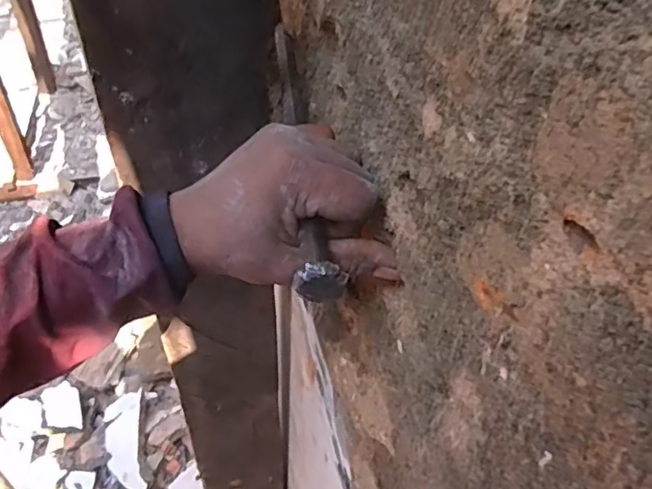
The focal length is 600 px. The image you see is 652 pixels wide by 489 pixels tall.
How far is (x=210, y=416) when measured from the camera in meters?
0.682

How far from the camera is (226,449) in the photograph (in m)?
0.740

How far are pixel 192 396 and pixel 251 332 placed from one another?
0.119 m

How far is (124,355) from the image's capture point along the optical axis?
1.511 meters

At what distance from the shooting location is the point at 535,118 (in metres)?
0.183

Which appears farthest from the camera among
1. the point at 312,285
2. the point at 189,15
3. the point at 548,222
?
the point at 189,15

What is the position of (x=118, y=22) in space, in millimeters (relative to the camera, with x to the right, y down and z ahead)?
(-127, -136, 351)

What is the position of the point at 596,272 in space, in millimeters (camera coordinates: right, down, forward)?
(70, 7, 171)

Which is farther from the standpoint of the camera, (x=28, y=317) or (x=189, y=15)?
(x=189, y=15)

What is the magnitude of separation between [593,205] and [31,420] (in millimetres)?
1600

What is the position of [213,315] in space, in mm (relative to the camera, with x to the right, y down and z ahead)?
(-109, 68, 568)

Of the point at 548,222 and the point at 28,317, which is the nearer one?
the point at 548,222

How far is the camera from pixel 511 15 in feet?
0.615

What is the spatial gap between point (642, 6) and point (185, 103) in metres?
0.309

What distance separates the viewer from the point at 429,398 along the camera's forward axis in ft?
0.998

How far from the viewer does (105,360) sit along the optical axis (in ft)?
4.941

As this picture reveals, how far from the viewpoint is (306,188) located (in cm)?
29.9

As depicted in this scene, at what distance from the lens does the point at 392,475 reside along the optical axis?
39.4 centimetres

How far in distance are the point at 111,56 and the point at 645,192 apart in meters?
0.318

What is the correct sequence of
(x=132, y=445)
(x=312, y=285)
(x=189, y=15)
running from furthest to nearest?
1. (x=132, y=445)
2. (x=189, y=15)
3. (x=312, y=285)

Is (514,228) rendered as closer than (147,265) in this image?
Yes

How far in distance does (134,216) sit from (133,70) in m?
0.119

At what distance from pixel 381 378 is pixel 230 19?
0.243 meters
